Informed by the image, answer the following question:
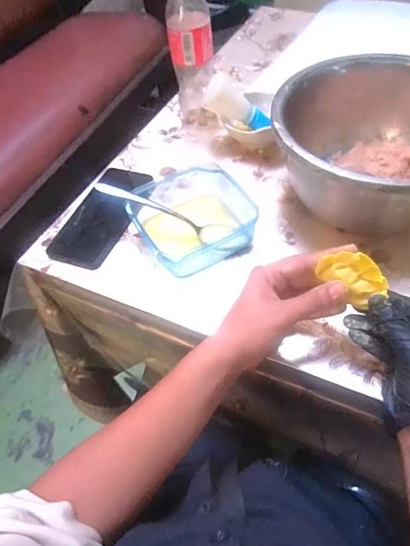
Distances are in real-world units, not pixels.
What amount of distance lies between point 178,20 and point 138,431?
0.521 meters

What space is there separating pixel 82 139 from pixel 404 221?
1.123m

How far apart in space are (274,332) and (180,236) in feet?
0.780

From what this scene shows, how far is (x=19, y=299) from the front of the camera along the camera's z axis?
23.18 inches

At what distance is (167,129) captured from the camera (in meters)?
0.661

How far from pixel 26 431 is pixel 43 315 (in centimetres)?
74.6

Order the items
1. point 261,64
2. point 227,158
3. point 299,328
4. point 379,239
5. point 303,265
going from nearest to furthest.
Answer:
point 303,265 < point 299,328 < point 379,239 < point 227,158 < point 261,64

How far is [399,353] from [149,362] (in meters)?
0.333

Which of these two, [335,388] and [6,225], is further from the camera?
[6,225]

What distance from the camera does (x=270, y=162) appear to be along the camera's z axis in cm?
58.7

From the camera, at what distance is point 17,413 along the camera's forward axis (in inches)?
46.34

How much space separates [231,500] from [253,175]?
416 mm

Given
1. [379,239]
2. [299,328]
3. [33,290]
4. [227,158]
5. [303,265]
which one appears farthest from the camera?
[227,158]

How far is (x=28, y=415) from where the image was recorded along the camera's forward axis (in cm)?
115.8

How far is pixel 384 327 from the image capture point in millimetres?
324

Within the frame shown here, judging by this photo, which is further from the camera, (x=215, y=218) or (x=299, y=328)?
(x=215, y=218)

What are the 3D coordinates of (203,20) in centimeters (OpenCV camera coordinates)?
(0.0, -33.8, 56.6)

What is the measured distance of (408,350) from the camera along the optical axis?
0.306 m

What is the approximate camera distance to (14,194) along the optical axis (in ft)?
4.066

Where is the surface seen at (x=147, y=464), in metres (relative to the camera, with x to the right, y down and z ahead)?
(-0.052, 0.174, 0.343)

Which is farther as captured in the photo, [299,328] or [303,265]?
[299,328]

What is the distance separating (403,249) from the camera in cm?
46.0

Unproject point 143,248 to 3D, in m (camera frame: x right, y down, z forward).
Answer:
(-0.077, -0.029, 0.508)
